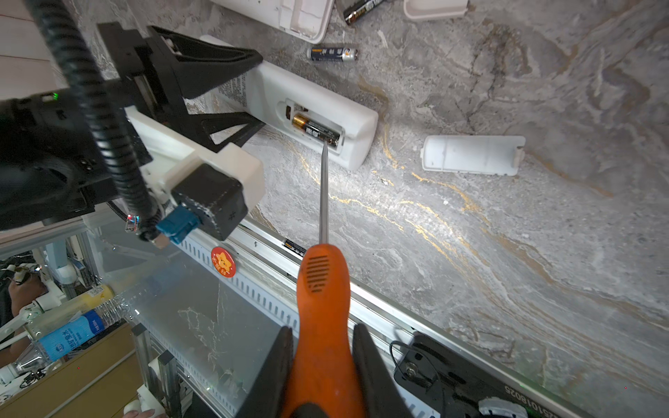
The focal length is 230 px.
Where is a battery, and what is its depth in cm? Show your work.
Position in the image: (314, 129)
Edge pixels: (292, 118), (338, 140)
Apparent size = sqrt((338 - 292)^2 + (140 - 118)^2) = 51 px
Real size ≈ 4.5 cm
Distance from the camera = focal length * real size / apparent size = 230 * 4.5 / 51 = 20.3 cm
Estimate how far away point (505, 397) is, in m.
0.20
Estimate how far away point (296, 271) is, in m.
0.29
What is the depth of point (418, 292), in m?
0.22
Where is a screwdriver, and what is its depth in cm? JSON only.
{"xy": [324, 384], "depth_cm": 6.6}
